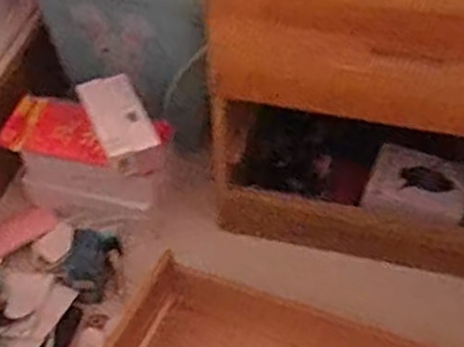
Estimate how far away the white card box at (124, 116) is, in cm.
89.4
